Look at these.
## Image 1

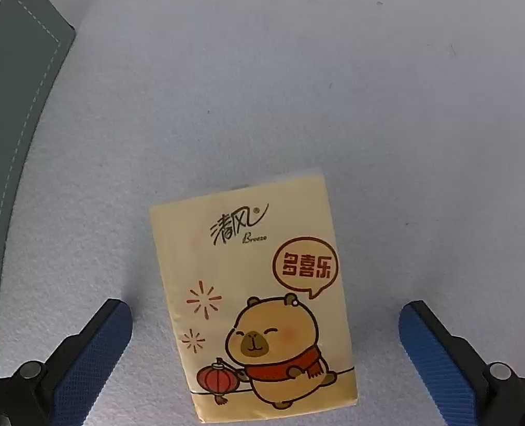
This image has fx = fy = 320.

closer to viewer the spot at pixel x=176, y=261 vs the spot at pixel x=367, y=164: The spot at pixel x=176, y=261.
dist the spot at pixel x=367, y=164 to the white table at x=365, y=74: 3.9 centimetres.
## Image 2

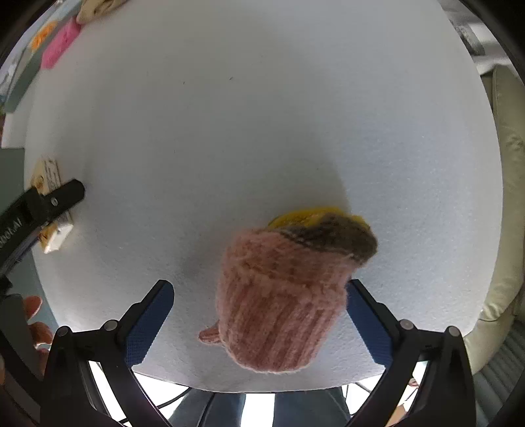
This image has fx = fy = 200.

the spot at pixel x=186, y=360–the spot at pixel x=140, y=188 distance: 13.3 centimetres.
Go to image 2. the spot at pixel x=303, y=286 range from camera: 8.1 centimetres.
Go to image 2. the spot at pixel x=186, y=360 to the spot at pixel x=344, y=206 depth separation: 3.2 centimetres.
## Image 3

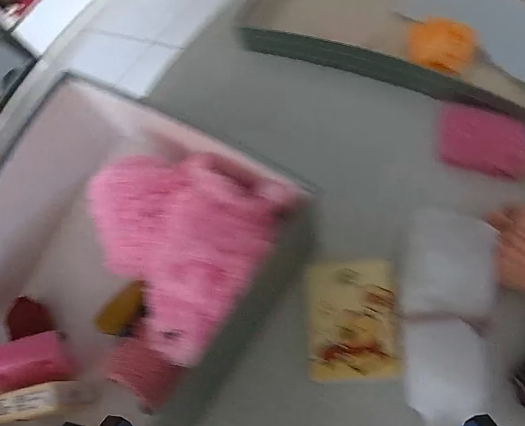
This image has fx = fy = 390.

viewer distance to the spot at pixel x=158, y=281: 20.2 centimetres.
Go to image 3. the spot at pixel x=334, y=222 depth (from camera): 26.2 centimetres.
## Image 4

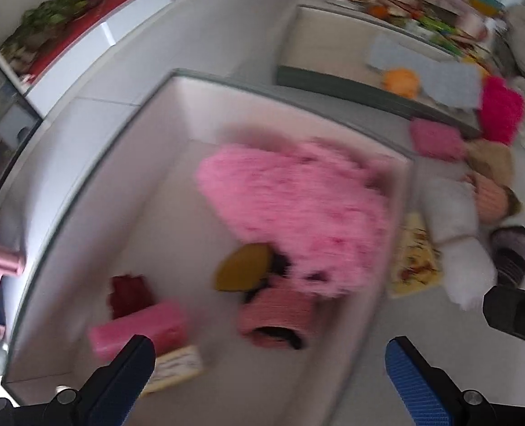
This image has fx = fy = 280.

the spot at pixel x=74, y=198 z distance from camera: 15.5 centimetres.
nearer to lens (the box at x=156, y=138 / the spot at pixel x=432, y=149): The box at x=156, y=138.
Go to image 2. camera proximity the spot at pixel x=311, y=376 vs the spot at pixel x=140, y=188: The spot at pixel x=140, y=188.
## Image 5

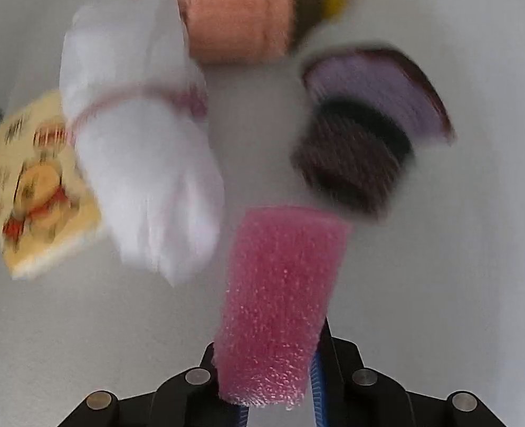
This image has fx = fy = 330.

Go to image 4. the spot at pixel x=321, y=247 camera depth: 17.7 centimetres.
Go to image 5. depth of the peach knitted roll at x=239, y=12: 11.7 centimetres.
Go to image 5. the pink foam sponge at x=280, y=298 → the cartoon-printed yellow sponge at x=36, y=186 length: 11.8 centimetres.
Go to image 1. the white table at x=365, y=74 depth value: 12.1 centimetres.
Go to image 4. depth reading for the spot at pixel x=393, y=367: 8.9 centimetres.
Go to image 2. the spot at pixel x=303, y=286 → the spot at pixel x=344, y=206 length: 4.7 centimetres.
